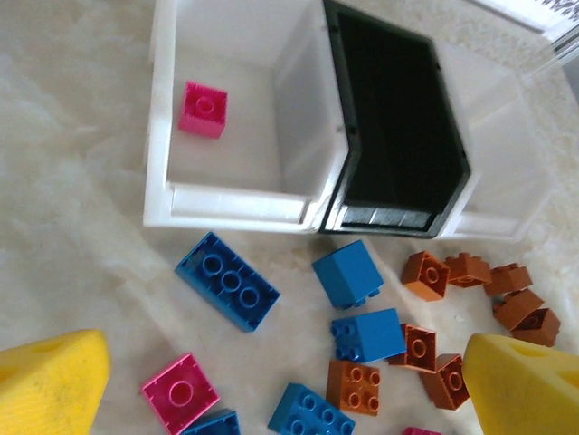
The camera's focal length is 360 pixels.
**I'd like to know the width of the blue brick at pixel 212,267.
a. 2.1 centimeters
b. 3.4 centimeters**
b

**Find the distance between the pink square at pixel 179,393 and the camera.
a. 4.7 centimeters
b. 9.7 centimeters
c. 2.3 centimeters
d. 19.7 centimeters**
d

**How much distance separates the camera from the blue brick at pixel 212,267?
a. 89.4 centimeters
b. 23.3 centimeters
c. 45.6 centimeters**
b

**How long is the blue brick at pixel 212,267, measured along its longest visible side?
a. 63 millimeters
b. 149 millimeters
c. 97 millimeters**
a

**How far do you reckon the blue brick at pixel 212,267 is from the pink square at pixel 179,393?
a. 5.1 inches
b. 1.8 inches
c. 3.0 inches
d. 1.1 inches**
c

